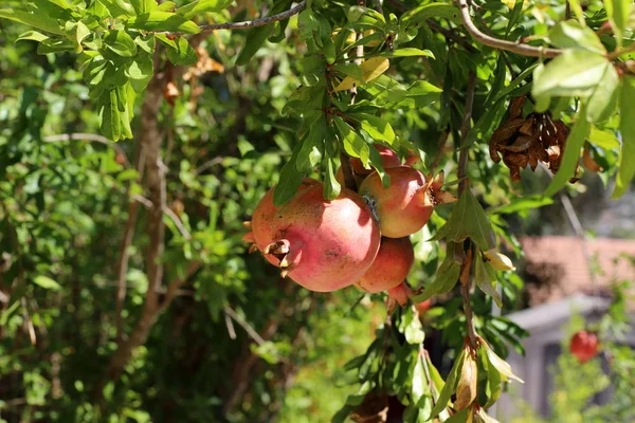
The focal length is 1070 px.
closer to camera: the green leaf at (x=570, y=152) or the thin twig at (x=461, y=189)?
The green leaf.

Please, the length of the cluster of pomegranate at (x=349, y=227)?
Approx. 5 inches.

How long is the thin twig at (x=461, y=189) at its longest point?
Approx. 8 inches.

